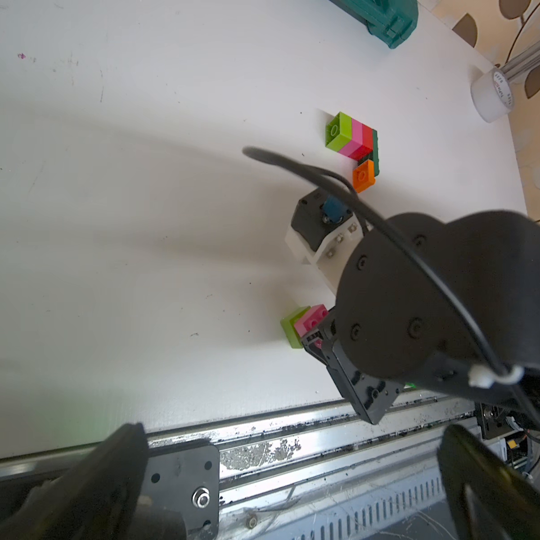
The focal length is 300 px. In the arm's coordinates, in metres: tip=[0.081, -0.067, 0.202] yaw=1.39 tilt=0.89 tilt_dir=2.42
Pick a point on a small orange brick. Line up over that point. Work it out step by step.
Small orange brick: at (364, 173)
Going straight down, the gripper lands at: (167, 387)
Gap right in the image ≈ 0.218 m
Gap up in the image ≈ 0.244 m
Image right, in the arm's axes = (cos(yaw), sin(yaw)) = (cos(1.39), sin(1.39)) = (0.180, 0.984)
Image up, in the arm's axes = (-sin(yaw), cos(yaw)) = (-0.984, 0.180)
Move = gap right × image right + gap up × image up = 0.218 × (0.180, 0.984) + 0.244 × (-0.984, 0.180) = (-0.201, 0.258) m
Goal = tip + move = (0.081, -0.067) + (-0.201, 0.258) = (-0.120, 0.191) m
Length of the move = √((-0.201)² + 0.258²) = 0.327 m
Lined up before the move (within 0.02 m)? 0.327 ≥ 0.02, so no
